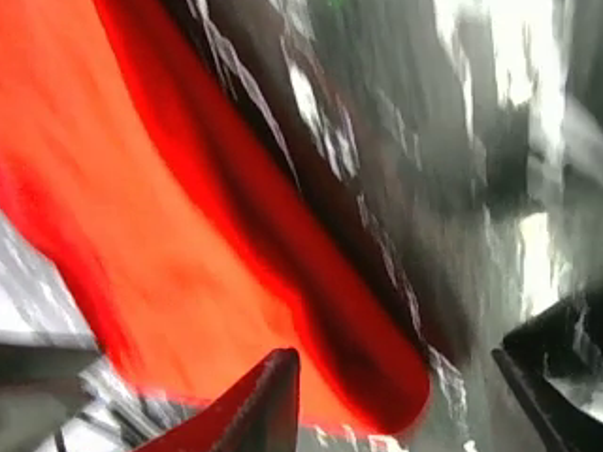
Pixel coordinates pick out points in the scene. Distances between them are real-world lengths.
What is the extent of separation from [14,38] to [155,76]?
0.231ft

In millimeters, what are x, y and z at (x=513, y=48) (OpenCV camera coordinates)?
(28, -23, 94)

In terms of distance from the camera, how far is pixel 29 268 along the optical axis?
22.49 inches

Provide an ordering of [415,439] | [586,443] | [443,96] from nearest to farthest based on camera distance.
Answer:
[586,443] → [443,96] → [415,439]

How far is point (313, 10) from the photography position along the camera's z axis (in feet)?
0.398

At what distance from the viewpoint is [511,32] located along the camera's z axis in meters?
0.093

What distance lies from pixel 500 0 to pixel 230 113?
81mm

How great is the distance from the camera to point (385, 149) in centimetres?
13.0

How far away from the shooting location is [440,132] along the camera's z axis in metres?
0.116

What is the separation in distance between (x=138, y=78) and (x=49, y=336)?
2.299 ft

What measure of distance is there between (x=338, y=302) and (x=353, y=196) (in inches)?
1.10

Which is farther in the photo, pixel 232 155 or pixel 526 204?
pixel 232 155

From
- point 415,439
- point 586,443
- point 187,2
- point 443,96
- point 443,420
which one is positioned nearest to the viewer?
point 586,443

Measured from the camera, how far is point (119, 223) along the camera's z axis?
0.812 feet

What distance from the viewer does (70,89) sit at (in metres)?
0.202

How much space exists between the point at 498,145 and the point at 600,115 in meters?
0.020

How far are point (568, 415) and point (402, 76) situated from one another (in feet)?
0.185

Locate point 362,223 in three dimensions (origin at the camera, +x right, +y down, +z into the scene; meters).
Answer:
(0.013, -0.001, 0.153)

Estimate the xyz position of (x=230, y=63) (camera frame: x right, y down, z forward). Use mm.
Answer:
(-14, -33, 153)

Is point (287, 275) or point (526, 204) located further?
point (287, 275)

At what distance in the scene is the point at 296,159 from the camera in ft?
0.516

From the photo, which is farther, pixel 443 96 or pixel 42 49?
pixel 42 49

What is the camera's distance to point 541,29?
3.49 inches
